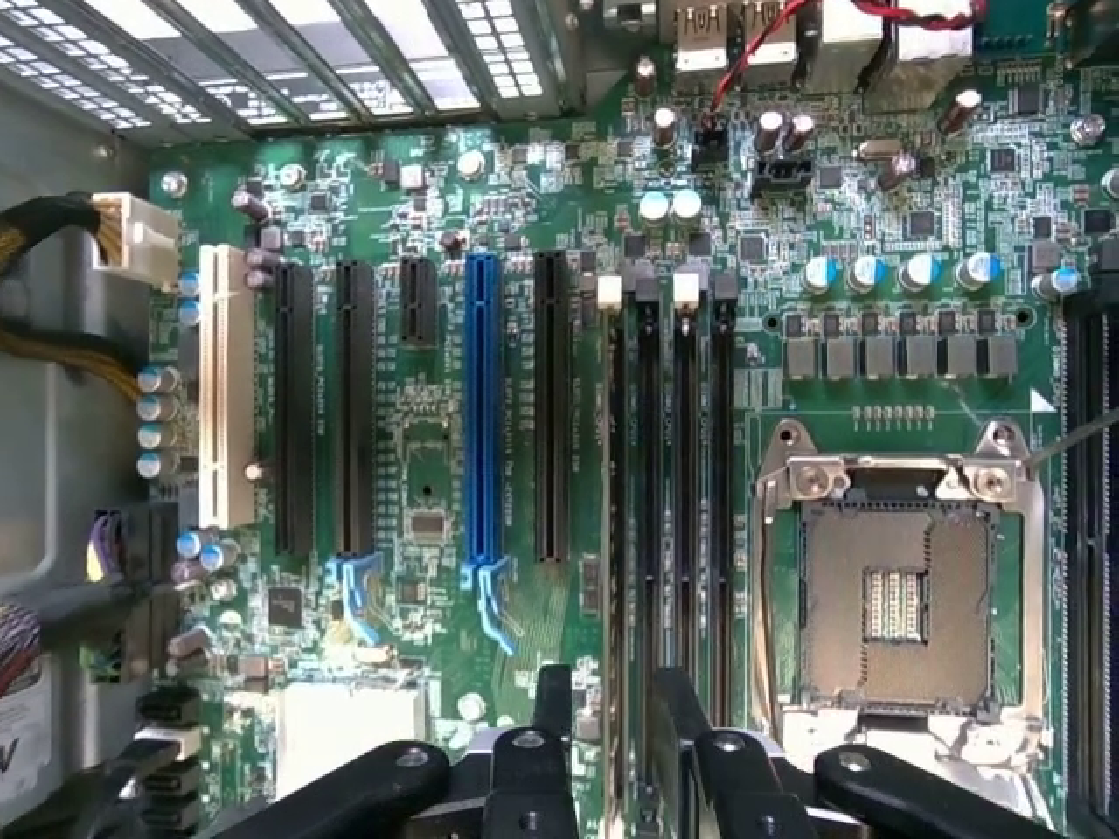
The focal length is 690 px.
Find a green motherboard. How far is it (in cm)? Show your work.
Pixel: (756, 397)
Edges: (634, 95), (645, 777)
Size in pixels = sqrt((645 - 634)^2 + (777 - 95)^2) = 682 px
True size: about 20.1 cm
Distance from the camera = focal length * true size / size in pixels = 690 * 20.1 / 682 = 20.3 cm
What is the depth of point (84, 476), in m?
0.21
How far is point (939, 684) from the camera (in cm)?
18.8
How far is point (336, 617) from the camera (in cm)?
21.6
